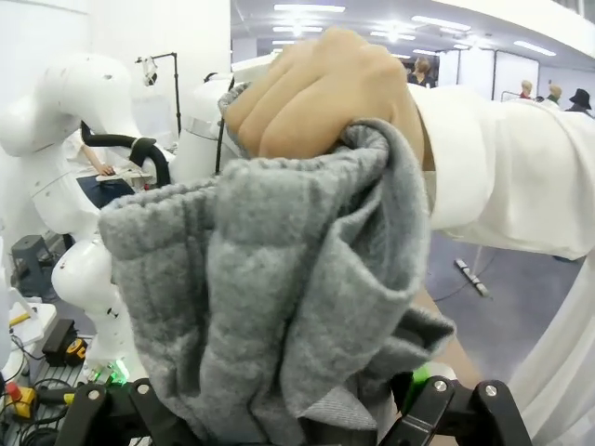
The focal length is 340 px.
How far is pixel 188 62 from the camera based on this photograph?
11.605ft

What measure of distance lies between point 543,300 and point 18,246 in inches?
162.64

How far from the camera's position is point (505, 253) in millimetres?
2676

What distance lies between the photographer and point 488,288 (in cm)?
224.1

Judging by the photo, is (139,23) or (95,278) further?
(139,23)

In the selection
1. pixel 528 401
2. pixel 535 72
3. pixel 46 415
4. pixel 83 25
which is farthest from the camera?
pixel 535 72

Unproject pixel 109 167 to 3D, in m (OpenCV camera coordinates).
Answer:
(-1.490, -0.515, 2.339)

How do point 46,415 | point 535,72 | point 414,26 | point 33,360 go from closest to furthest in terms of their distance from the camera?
point 46,415 → point 33,360 → point 535,72 → point 414,26

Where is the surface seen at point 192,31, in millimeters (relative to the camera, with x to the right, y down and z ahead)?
(-1255, -2405, 3381)

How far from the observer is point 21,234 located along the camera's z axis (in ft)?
7.69

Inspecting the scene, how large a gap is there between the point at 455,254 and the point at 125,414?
118.05 inches

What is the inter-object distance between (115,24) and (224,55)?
4.843ft

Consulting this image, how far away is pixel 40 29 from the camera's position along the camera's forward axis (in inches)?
86.30

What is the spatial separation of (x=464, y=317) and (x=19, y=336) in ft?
7.58

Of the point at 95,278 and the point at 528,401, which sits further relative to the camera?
the point at 95,278

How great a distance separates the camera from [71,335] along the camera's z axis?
81.0 cm

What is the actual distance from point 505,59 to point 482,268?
150.60 inches

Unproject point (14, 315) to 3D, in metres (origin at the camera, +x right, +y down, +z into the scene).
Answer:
(-0.908, 0.264, 0.778)

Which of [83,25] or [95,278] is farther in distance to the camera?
[83,25]

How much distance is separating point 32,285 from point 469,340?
128.18 inches

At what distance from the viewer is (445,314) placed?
202.0 cm

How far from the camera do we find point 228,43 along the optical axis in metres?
3.56

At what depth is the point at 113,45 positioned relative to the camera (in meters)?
3.21
